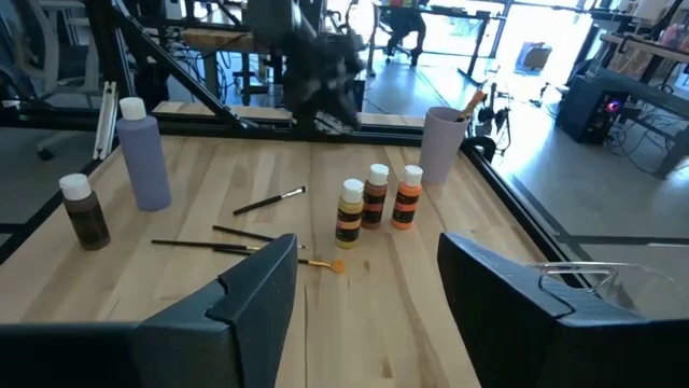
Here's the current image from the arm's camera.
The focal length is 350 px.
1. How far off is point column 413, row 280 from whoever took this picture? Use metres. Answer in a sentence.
Along the camera's viewing axis, point column 413, row 280 is 0.458 metres out.
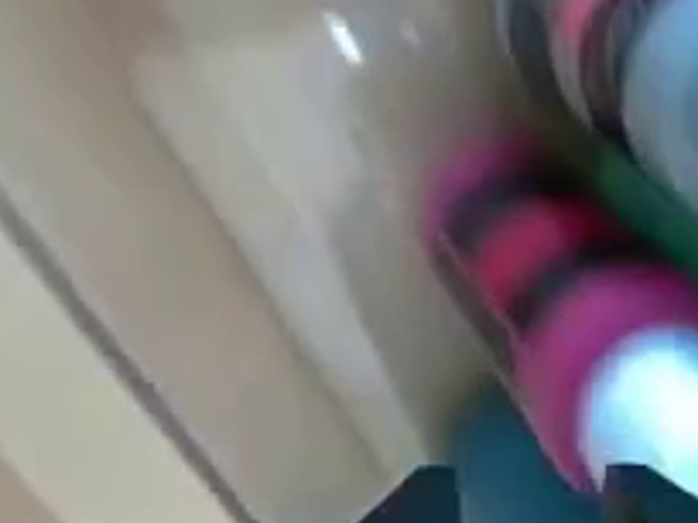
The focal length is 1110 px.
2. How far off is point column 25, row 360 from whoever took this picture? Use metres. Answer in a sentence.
Along the camera's viewing axis, point column 25, row 360 is 0.220 metres out.
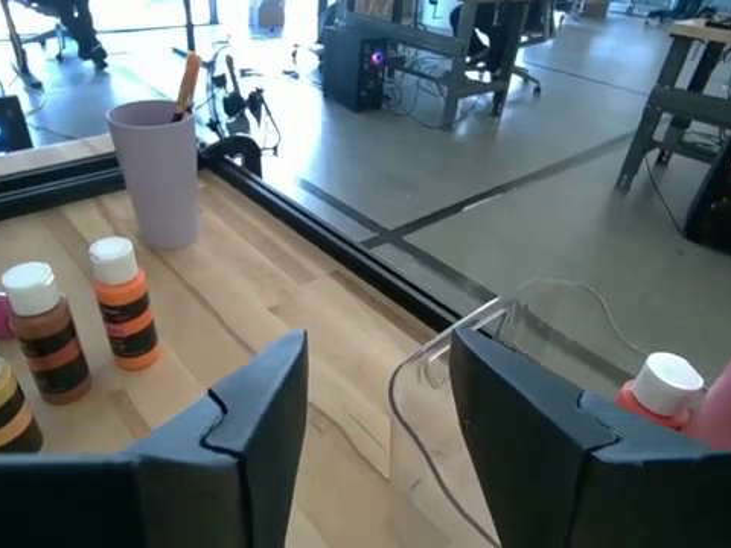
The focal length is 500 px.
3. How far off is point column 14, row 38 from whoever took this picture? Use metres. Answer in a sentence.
Along the camera's viewing axis, point column 14, row 38 is 3.499 metres out.
